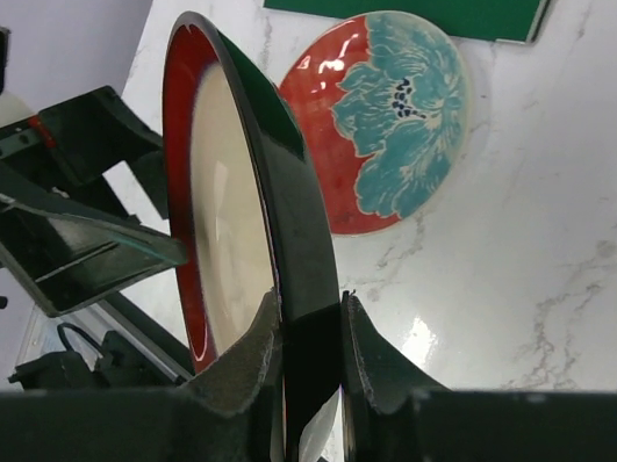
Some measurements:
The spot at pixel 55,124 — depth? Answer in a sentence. Looking through the camera, the spot at pixel 55,124 is about 28.3 centimeters away.
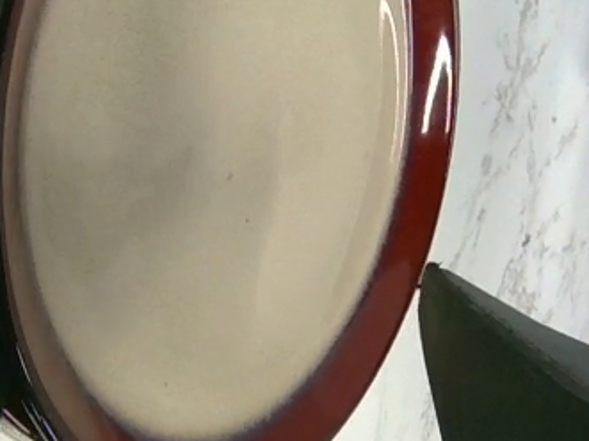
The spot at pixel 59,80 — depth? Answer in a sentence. Looking through the camera, the spot at pixel 59,80 is about 14.7 centimeters away.
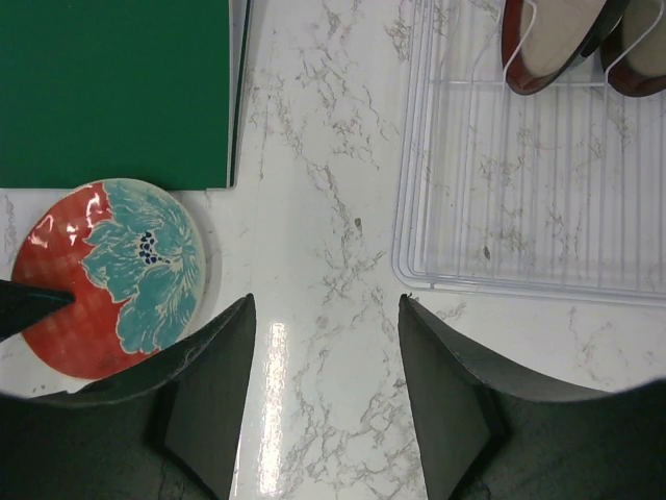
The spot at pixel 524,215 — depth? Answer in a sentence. Looking through the camera, the spot at pixel 524,215 is about 39.1 centimeters away.
